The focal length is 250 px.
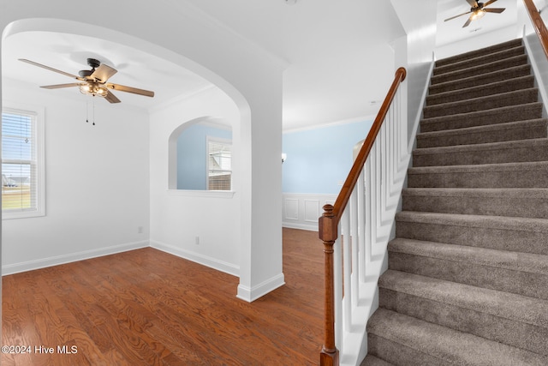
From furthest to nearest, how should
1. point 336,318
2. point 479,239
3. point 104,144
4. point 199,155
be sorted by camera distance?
point 199,155
point 104,144
point 479,239
point 336,318

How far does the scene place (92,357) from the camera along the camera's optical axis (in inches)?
69.8

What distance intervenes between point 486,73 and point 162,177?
16.0 ft

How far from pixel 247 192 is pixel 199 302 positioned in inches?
47.3

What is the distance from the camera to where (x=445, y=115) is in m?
2.81

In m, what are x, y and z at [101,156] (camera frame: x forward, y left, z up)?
(4.22, 2.87, 0.44)

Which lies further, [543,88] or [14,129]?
[14,129]

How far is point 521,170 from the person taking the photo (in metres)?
1.78

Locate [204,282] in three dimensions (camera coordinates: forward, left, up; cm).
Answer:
(306, 84, -120)

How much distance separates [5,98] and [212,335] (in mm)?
4104

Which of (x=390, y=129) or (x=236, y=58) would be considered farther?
(x=236, y=58)

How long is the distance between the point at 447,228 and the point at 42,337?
3142mm

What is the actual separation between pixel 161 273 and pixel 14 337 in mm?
1450

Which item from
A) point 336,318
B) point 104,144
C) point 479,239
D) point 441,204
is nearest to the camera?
point 336,318

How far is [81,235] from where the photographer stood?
3961mm

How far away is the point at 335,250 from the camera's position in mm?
1460

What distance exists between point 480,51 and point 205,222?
4615mm

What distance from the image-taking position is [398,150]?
2.29 metres

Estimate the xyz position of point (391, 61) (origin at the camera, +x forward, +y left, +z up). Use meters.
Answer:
(3.10, -1.44, 1.49)

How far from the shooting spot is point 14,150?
3.48 m

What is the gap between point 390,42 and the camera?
104 inches

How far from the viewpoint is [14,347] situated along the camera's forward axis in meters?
1.88

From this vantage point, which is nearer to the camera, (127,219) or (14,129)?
(14,129)
